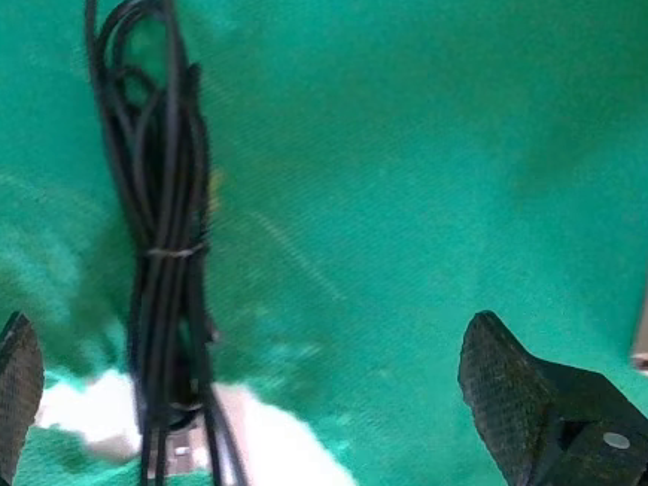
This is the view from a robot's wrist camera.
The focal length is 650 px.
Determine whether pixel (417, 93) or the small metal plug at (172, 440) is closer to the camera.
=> The small metal plug at (172, 440).
